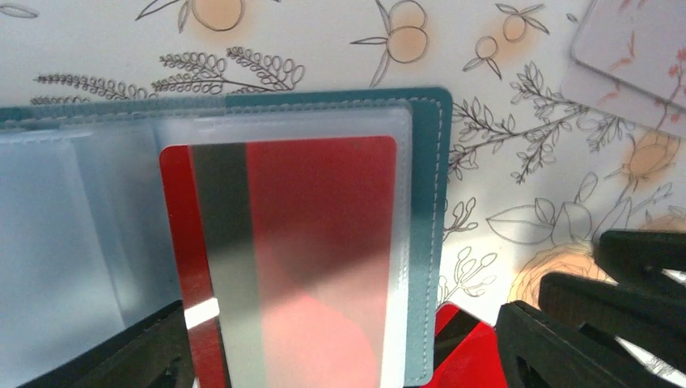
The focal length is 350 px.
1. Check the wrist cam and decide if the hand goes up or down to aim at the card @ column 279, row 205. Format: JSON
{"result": "up"}
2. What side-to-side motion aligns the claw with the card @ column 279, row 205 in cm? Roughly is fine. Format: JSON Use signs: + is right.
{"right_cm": -2}
